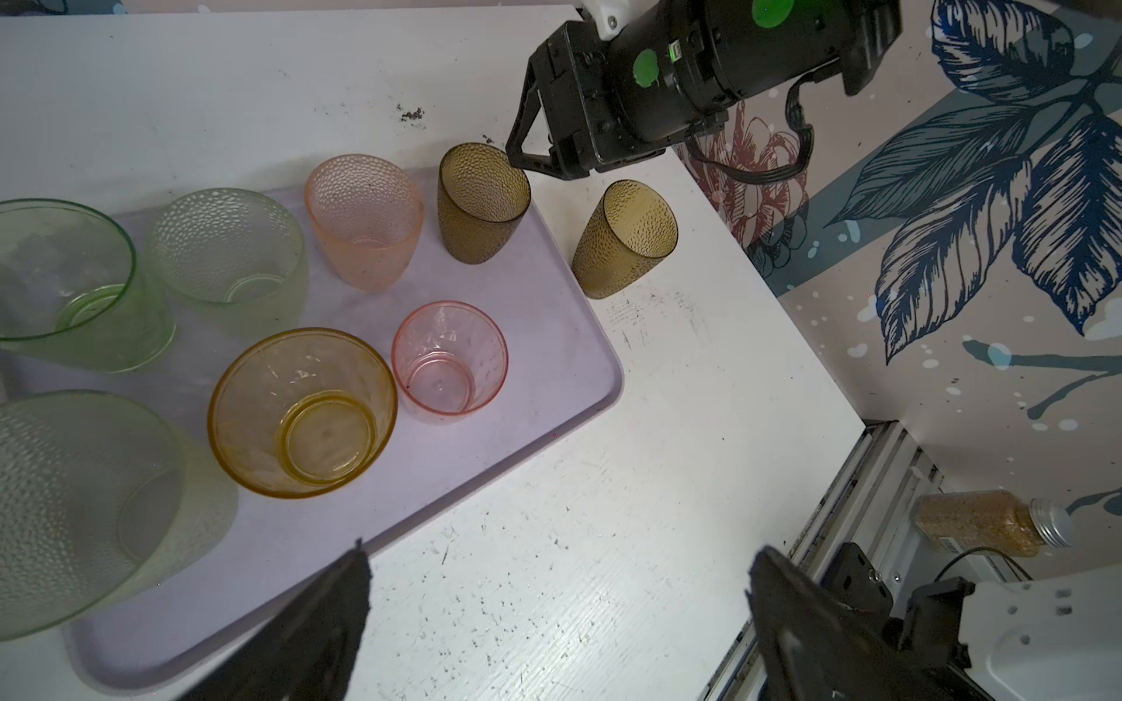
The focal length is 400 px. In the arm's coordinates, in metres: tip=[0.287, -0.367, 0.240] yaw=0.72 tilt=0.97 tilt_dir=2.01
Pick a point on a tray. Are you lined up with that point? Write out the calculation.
Tray: pixel (547, 339)
Going straight down, the gripper lands at: (434, 552)
Error right in the image ≈ 0.082 m
Error up in the image ≈ 0.169 m
Image right, in the arm's axes = (cos(yaw), sin(yaw)) = (cos(0.72), sin(0.72)) = (0.752, 0.659)
Image up, in the arm's axes = (-sin(yaw), cos(yaw)) = (-0.659, 0.752)
Move = error right × image right + error up × image up = 0.082 × (0.752, 0.659) + 0.169 × (-0.659, 0.752) = (-0.050, 0.181) m
Goal = tip + move = (0.287, -0.367) + (-0.050, 0.181) = (0.237, -0.186) m
Distance to move = √((-0.050)² + 0.181²) = 0.188 m
Lined up (within 0.02 m)? 0.188 ≥ 0.02, so no
